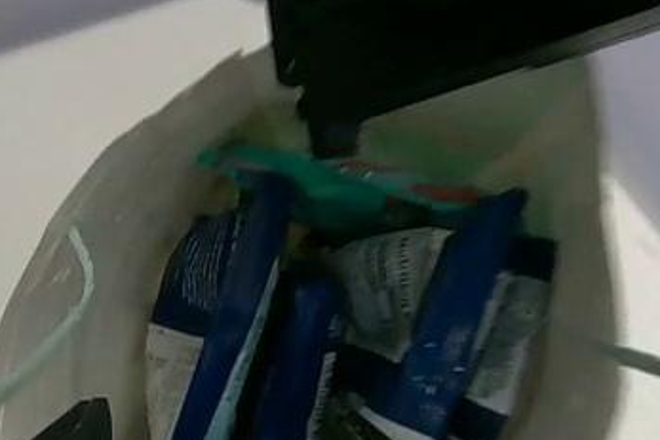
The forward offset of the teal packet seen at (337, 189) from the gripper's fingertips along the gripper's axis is 139 mm.
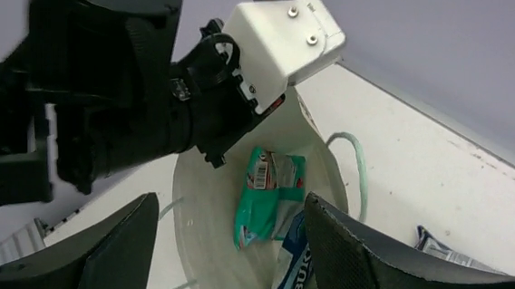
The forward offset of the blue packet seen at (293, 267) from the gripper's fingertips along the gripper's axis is 71 mm.
